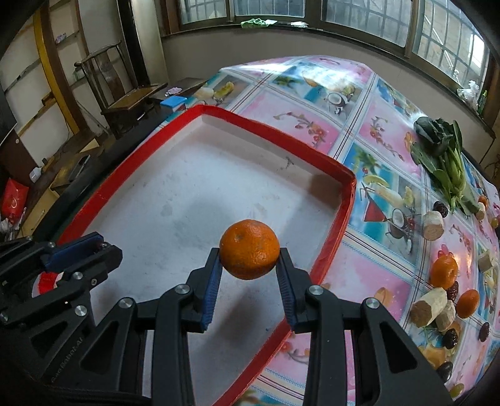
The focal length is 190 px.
farther from camera (the fruit-printed tablecloth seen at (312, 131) vs the mandarin) ... The fruit-printed tablecloth
width (the mandarin) ... 3.6 centimetres
